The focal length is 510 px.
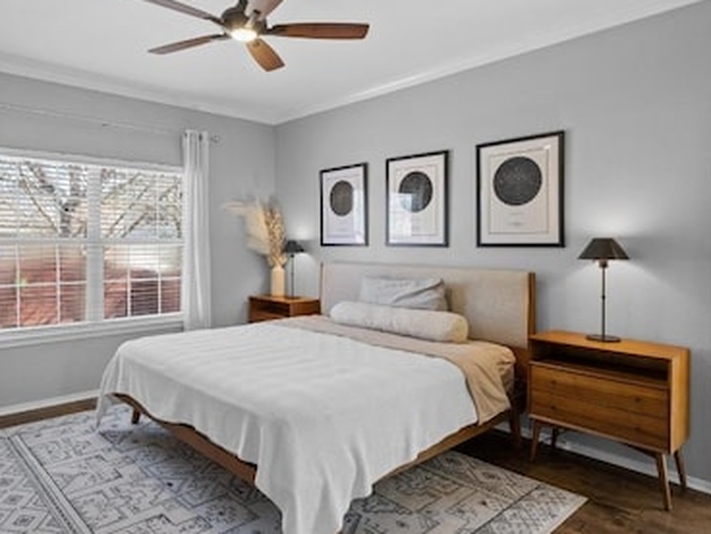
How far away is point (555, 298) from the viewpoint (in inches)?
144

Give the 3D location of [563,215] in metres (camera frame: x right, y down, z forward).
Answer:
(1.34, -0.35, 3.61)

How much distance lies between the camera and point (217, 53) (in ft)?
11.8

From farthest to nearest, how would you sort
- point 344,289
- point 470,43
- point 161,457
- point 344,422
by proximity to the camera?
point 344,289
point 470,43
point 161,457
point 344,422

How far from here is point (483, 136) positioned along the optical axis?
3.97 m

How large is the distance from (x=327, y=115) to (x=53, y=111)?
2530mm

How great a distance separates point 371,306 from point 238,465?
1927mm

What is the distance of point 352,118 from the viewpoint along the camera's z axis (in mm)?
4895

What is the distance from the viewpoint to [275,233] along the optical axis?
5.40 metres

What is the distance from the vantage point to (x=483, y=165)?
3.95 meters

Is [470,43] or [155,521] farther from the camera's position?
[470,43]

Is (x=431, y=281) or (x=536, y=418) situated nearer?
(x=536, y=418)

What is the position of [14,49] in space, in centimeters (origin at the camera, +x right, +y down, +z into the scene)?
(-248, -158, 334)

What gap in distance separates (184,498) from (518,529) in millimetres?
1659

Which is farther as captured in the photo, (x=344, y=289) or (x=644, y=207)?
(x=344, y=289)

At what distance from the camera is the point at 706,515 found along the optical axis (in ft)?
9.48

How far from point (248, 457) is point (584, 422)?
6.34 feet

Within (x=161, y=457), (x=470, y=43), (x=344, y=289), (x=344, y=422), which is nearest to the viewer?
(x=344, y=422)

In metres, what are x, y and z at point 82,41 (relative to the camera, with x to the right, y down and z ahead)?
(-1.91, -1.57, 3.26)

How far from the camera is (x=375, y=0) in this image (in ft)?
9.61

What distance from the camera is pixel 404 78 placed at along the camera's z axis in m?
4.38

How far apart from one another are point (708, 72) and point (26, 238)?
469 cm

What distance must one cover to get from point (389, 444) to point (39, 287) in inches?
124
